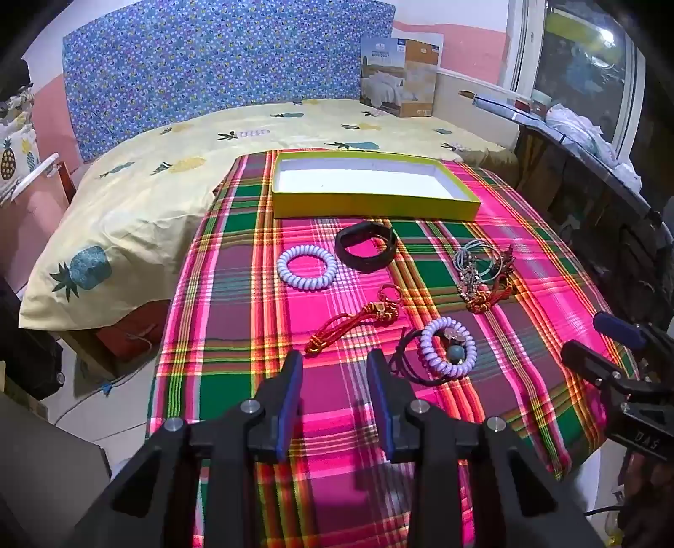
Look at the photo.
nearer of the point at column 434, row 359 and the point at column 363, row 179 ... the point at column 434, row 359
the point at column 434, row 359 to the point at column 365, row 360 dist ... 5.0 centimetres
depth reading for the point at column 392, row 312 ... 20.7 centimetres
